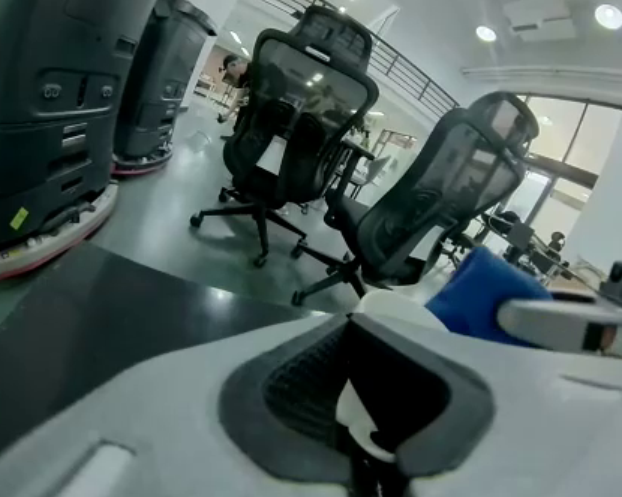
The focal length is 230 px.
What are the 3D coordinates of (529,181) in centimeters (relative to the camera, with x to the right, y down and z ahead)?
(471.6, -127.3, 338.2)

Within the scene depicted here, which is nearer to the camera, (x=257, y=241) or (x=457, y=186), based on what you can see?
(x=457, y=186)

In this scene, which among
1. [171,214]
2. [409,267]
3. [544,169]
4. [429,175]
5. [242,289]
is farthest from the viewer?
[544,169]

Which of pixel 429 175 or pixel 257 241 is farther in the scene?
pixel 257 241

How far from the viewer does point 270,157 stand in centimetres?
88.4

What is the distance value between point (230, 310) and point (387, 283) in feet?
2.72

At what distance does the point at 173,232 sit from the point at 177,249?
118mm

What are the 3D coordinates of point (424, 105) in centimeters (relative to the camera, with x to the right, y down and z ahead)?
(277.4, -352.1, 441.0)

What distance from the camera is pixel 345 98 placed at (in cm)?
70.6

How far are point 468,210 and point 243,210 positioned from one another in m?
1.11

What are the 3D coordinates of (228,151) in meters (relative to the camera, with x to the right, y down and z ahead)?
(-0.379, -0.417, 0.937)

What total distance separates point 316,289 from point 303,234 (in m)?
0.50

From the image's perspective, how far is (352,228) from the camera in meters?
0.84

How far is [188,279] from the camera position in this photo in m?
0.88

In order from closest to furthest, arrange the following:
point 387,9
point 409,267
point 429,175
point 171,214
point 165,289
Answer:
point 165,289, point 429,175, point 409,267, point 171,214, point 387,9

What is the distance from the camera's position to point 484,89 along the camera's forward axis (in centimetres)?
394.2

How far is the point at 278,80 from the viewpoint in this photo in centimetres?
71.6

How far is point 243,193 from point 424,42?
632.4cm

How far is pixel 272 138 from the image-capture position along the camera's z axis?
2.777 feet

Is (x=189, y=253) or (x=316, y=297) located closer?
(x=189, y=253)

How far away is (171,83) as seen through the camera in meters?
0.98

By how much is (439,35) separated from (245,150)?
251.78 inches

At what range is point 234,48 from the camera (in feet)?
14.50
